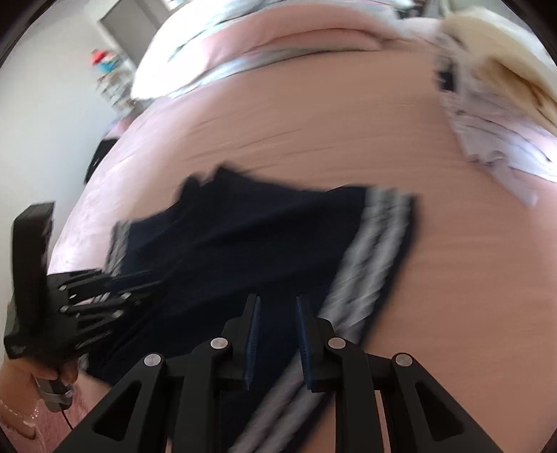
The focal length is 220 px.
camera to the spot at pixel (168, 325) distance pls 17.3 centimetres
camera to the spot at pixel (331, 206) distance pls 17.4 centimetres
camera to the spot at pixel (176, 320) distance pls 17.2 centimetres
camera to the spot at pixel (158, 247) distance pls 23.1 centimetres
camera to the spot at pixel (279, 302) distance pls 15.2 centimetres
